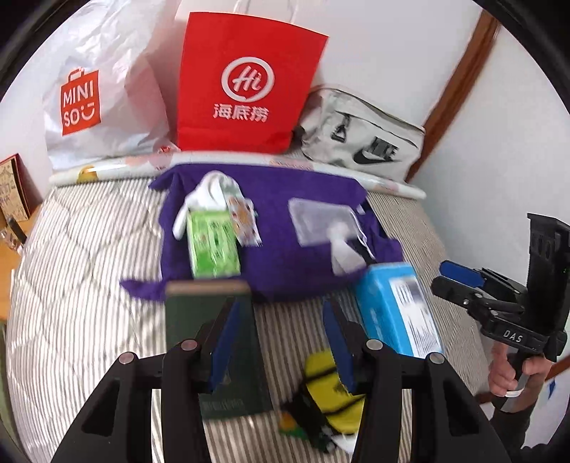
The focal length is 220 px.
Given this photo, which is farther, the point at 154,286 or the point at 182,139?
the point at 182,139

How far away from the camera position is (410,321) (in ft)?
0.736

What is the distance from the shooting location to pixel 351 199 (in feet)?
1.271

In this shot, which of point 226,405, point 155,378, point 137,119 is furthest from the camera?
point 137,119

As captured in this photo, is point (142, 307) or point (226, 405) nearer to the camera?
point (226, 405)

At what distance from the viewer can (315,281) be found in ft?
0.820

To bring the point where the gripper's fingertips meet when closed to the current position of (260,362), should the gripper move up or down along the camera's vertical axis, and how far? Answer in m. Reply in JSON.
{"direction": "down", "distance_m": 0.058}

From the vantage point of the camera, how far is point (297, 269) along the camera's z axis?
0.929 ft

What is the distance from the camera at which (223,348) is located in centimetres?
8.5

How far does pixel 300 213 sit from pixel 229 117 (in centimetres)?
21.6

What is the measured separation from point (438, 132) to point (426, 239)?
404 mm

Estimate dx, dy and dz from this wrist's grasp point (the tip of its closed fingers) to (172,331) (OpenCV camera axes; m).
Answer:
(-0.087, 0.032, 0.019)

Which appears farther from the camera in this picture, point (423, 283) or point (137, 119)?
point (423, 283)

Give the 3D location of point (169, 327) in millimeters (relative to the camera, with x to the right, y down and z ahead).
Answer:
(-90, 65, 151)

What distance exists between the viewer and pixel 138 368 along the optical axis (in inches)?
2.40

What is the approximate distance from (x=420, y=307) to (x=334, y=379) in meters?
0.149

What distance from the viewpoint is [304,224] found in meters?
0.321

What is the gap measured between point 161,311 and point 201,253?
0.265 feet

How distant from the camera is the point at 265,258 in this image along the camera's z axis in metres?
0.279

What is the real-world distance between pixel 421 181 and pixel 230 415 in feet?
2.713

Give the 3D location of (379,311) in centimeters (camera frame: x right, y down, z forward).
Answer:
(12.0, 7.9, 24.2)

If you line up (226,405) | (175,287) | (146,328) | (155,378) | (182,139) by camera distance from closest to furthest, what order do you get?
(155,378) < (226,405) < (175,287) < (146,328) < (182,139)

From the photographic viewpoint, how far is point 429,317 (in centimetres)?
23.7

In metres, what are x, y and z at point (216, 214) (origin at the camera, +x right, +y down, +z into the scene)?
(-0.072, -0.036, 0.233)

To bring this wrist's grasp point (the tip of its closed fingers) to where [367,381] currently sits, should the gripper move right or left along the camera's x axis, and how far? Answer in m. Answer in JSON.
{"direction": "right", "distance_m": 0.030}

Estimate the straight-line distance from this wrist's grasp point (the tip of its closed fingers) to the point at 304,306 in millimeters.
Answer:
144

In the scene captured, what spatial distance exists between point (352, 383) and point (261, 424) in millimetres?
178
